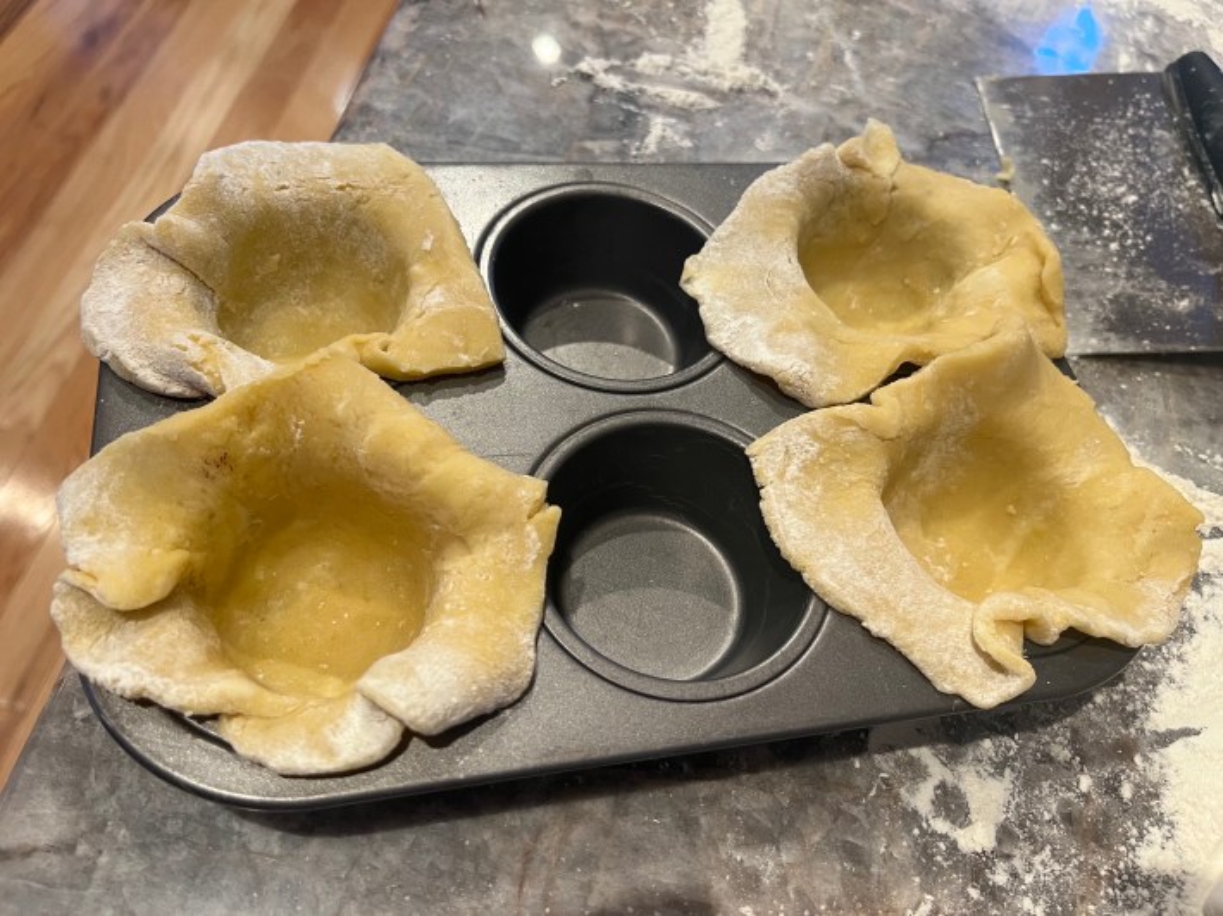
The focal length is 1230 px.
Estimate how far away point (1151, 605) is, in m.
0.28
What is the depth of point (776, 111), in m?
0.44
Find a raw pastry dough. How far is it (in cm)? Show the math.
Pixel: (304, 570)
Opposite edges: (66, 546), (541, 591)
Size in pixels = sqrt((541 - 66)^2 + (591 - 546)^2) = 477 px
True size: about 10.3 cm
Depth = focal length * true size / size in pixels = 1230 * 10.3 / 477 = 26.6 cm
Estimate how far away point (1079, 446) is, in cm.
30.4
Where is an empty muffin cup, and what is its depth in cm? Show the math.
Pixel: (670, 558)
Opposite edges: (595, 424), (739, 693)
Size in pixels = sqrt((739 - 595)^2 + (693 - 424)^2) = 305 px
True size: about 7.9 cm
Depth = focal length * true size / size in pixels = 1230 * 7.9 / 305 = 31.9 cm
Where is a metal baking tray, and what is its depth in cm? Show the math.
Pixel: (629, 517)
Opposite edges: (560, 173), (638, 758)
Size in pixels = sqrt((638 - 560)^2 + (758 - 173)^2) = 590 px
True size: about 15.0 cm
Depth = focal length * true size / size in pixels = 1230 * 15.0 / 590 = 31.3 cm
